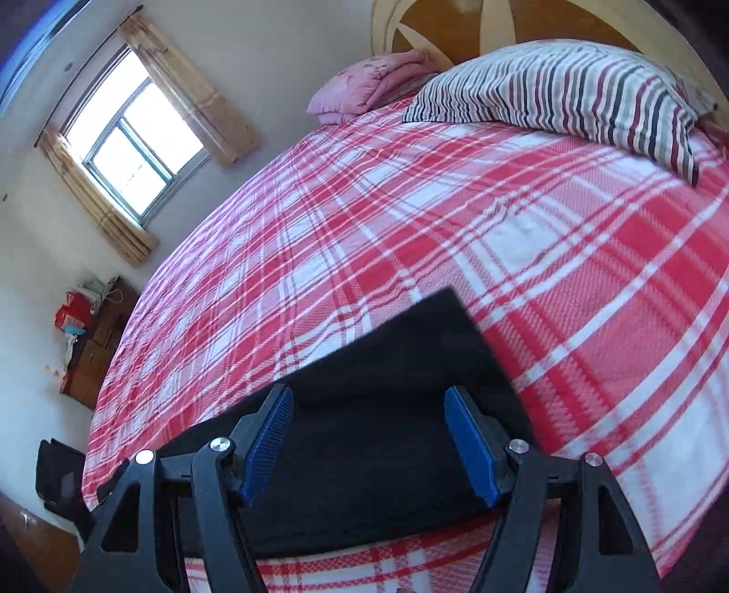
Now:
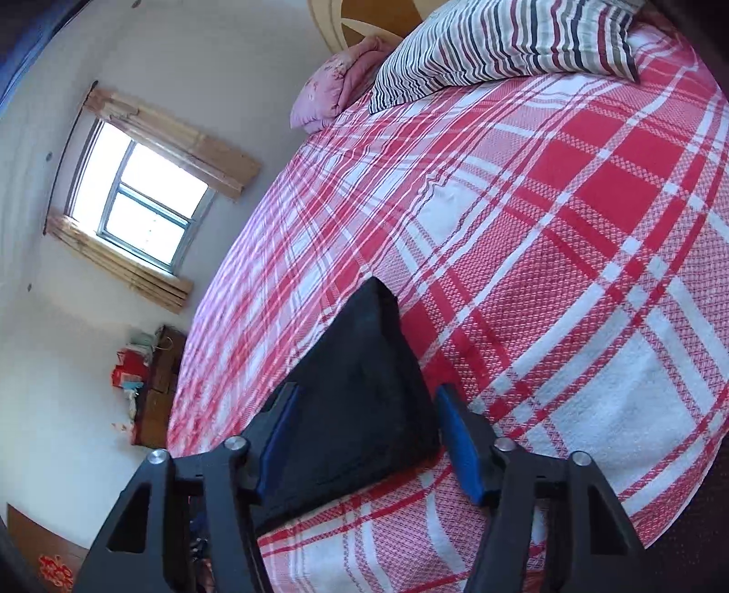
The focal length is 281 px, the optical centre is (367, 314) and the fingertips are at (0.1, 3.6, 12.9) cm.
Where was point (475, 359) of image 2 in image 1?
[575, 399]
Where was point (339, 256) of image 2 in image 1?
[357, 252]
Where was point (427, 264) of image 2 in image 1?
[499, 289]
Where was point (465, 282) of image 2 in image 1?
[555, 318]
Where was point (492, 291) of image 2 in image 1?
[592, 335]
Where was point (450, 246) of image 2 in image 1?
[527, 278]
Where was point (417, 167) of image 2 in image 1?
[470, 187]
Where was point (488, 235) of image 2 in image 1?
[574, 279]
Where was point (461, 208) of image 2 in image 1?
[540, 244]
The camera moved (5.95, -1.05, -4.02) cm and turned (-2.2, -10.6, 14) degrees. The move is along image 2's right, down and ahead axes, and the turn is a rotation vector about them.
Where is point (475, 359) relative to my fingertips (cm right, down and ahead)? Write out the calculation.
Match in image 1: (575, 399)
Lens distortion: too large to triangulate
Depth ≈ 11.0 cm
Right of the camera ≈ 4.5 cm
Down from the camera ≈ 1.9 cm
Offset = (right, down, depth) - fingertips = (4.5, 1.9, 11.0) - (0.1, 3.6, 12.9) = (4.4, -1.7, -1.9) cm
If I closed now, would that point be between the fingertips? no
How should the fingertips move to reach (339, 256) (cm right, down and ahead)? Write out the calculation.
Match in image 1: (357, 252)
Lens distortion: small
With the camera's turn undone = (357, 252) rotated by (2.2, 10.6, -14) degrees = (393, 238)
Disparity in x = 393 - 339 = 54 px
Pixels from centre = 393 - 367 = 26 px
Depth = (focal length · move right - pixels from centre · move ahead) / disparity = (281 · 5.95 - 26 · (-4.02)) / 54 = (1671.95 - (-104.52)) / 54 = 1776.47 / 54 = 32.9 cm
Right of the camera = (x - centre x) · depth / focal length = (339 - 367) · 32.9 / 281 = -3.3 cm
Down from the camera = (y - centre y) · depth / focal length = (256 - 314) · 32.9 / 281 = -6.8 cm
Offset = (right, down, depth) - fingertips = (-3.3, -6.8, 32.9) - (0.1, 3.6, 12.9) = (-3.4, -10.4, 20.0) cm
If I closed now, would that point be between the fingertips? no
